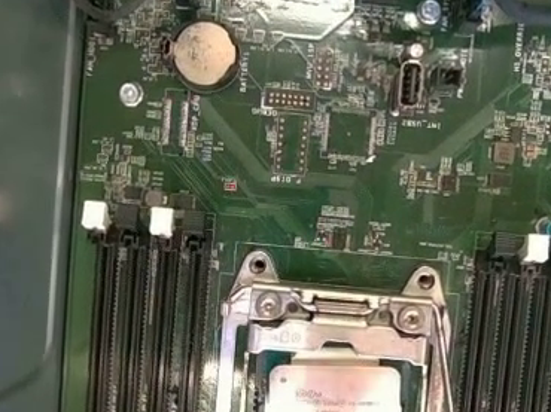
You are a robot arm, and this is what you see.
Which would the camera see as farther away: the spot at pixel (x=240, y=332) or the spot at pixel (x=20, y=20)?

The spot at pixel (x=240, y=332).

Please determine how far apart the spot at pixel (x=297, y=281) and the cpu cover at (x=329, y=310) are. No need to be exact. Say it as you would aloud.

Fourteen millimetres.

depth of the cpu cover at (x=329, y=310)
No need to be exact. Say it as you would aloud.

One hundred ninety millimetres.

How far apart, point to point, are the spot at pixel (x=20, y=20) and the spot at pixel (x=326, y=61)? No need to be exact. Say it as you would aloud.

Ninety-one millimetres.

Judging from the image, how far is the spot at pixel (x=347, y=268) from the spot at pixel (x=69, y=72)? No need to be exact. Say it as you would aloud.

One hundred nine millimetres.

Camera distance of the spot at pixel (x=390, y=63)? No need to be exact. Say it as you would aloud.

One hundred ninety-five millimetres.

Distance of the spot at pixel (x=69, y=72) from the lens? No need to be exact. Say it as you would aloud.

One hundred ninety-three millimetres.

